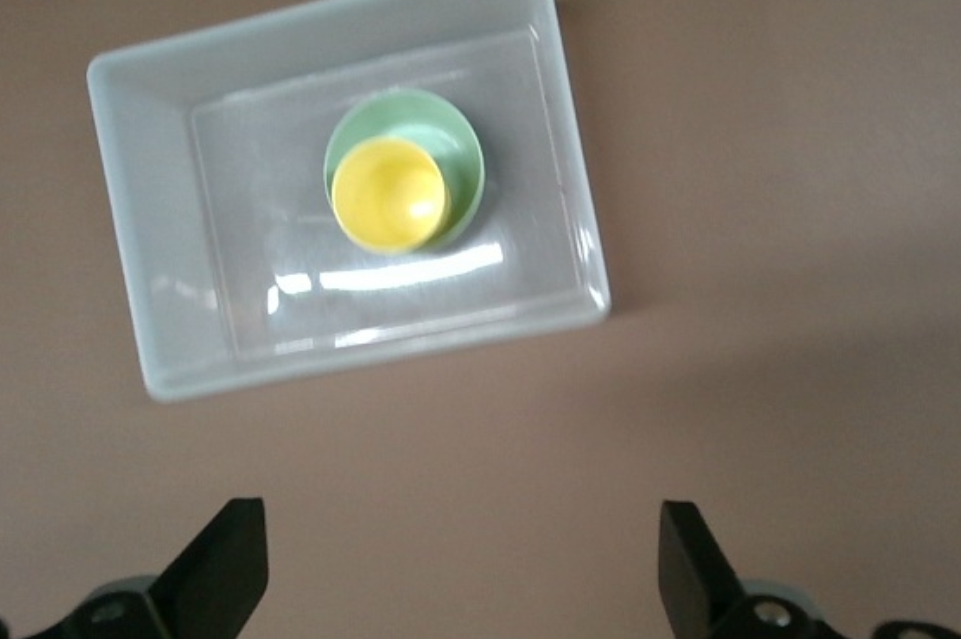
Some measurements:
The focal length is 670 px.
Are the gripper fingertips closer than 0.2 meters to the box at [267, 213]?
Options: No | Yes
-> No
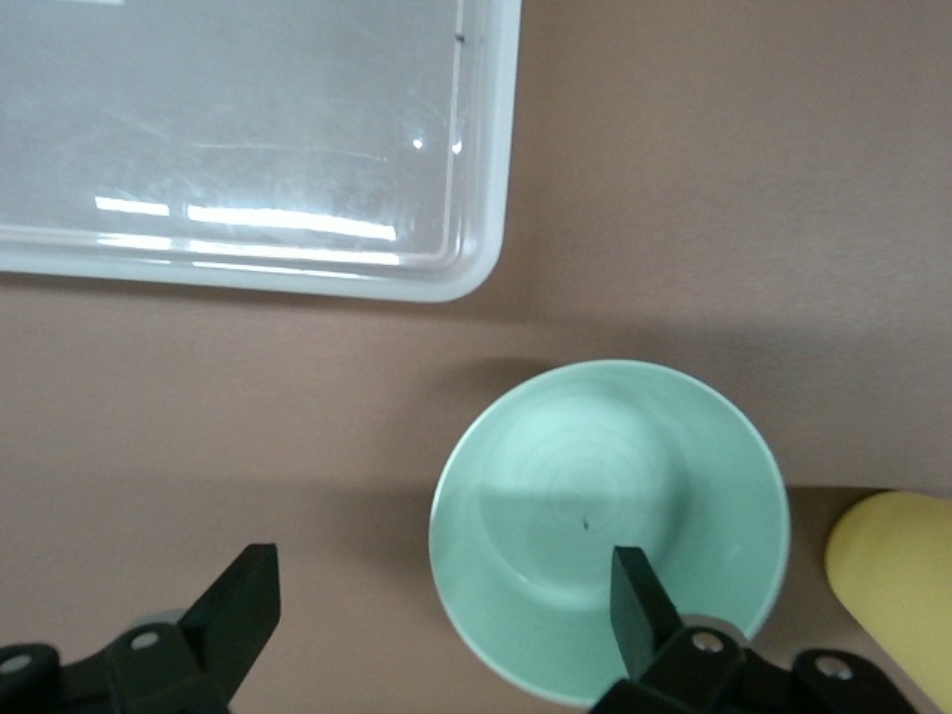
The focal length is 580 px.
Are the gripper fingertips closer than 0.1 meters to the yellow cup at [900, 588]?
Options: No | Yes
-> No
